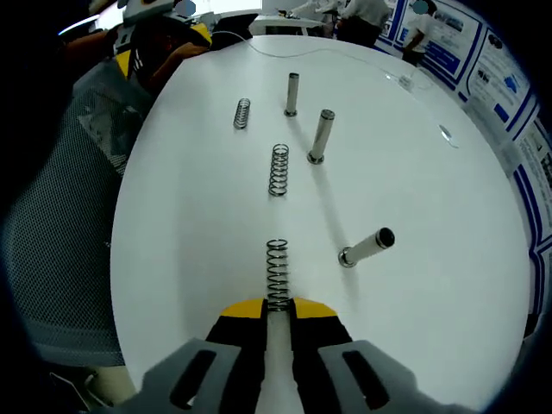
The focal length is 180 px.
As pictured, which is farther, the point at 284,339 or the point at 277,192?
the point at 277,192

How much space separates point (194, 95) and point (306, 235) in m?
0.285

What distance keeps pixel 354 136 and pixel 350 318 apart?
197 millimetres

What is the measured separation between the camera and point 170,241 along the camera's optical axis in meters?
0.136

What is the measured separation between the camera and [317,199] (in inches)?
6.22

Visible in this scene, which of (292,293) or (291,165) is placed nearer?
(292,293)

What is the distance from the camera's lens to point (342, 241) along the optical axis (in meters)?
0.143

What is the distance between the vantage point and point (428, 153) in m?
0.203

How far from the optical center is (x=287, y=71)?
276 millimetres

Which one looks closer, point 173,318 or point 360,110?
point 173,318

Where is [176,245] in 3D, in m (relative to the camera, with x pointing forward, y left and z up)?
(0.136, 0.087, -0.027)

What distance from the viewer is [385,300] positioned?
0.122 meters

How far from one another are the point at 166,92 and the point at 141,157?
190 mm

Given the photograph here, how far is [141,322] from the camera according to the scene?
0.104m

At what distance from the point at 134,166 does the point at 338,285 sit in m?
0.260

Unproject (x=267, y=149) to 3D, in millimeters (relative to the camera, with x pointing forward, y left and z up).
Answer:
(180, 12, 65)

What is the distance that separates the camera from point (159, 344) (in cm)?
9.8

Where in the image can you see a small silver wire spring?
(276,266)
